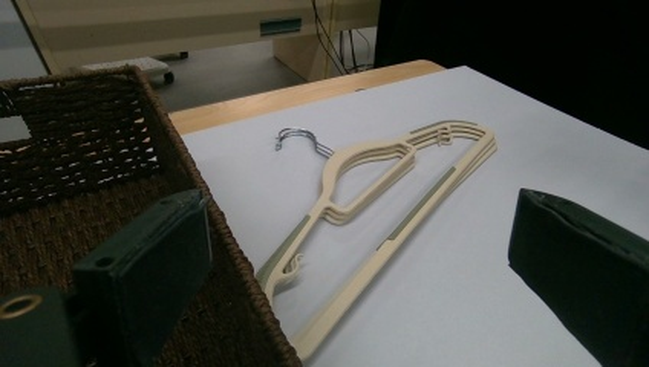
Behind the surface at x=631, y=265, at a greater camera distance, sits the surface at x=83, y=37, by 1.096 m.
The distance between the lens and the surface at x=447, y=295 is 0.281 m.
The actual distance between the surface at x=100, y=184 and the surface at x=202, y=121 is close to 0.186 m.
